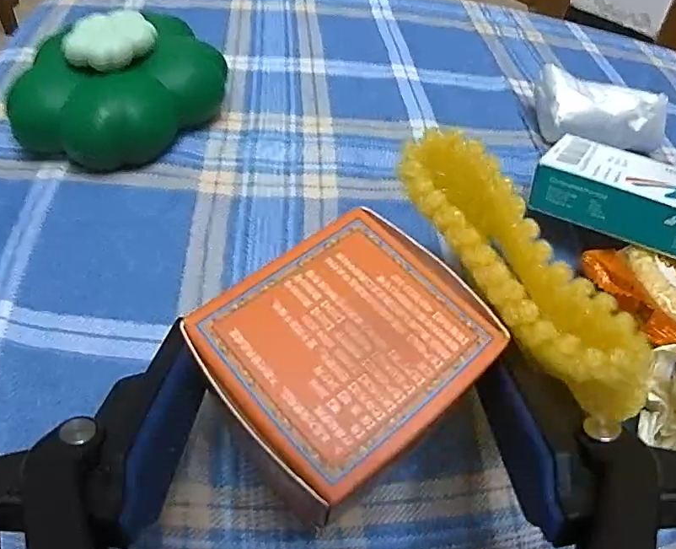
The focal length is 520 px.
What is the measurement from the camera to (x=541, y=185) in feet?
0.584

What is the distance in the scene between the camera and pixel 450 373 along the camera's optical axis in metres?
0.091

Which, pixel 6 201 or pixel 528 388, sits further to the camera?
pixel 6 201

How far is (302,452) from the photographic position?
83 millimetres

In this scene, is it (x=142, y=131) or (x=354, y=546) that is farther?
(x=142, y=131)

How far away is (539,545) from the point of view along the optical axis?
12.3 cm

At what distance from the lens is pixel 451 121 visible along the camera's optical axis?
22.8 cm

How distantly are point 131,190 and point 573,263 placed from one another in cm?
16.9

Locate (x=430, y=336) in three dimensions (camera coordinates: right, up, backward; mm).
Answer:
(17, -12, -95)

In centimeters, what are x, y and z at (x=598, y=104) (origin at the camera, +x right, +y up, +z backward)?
(12.5, 7.7, -21.4)

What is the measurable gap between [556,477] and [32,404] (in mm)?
133

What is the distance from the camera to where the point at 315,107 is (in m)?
0.221

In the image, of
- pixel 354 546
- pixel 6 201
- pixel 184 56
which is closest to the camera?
pixel 354 546

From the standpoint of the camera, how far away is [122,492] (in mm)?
70

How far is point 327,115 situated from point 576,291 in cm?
15.7

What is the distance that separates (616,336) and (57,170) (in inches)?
7.53

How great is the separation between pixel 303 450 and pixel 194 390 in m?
0.031

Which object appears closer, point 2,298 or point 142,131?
point 2,298

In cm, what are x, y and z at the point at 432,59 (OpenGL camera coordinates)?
(5.2, 11.6, -26.1)

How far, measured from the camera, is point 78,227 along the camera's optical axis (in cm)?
16.5

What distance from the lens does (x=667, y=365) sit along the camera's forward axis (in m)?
0.136

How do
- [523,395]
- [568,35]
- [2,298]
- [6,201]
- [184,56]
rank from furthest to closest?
[568,35]
[184,56]
[6,201]
[2,298]
[523,395]

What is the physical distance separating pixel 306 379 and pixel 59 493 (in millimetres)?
46
